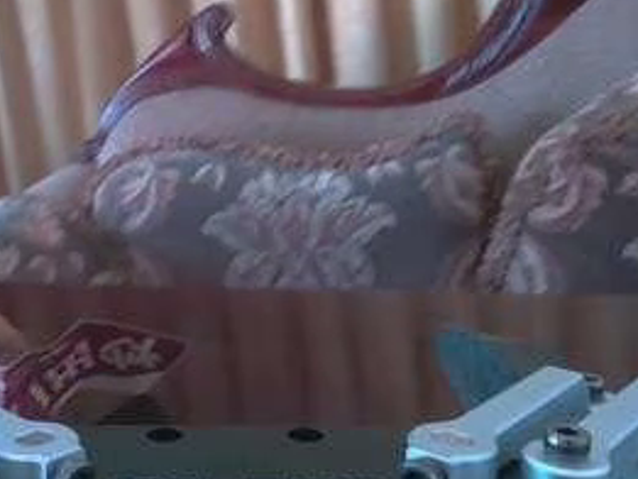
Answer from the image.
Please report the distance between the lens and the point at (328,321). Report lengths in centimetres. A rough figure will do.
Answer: 61 cm
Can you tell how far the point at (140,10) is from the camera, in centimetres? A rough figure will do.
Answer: 246 cm
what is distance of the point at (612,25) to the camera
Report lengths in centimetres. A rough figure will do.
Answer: 166 cm
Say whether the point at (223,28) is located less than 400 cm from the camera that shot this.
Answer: yep
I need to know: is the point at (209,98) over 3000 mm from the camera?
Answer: nope
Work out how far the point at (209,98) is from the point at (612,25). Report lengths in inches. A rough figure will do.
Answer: 29 in
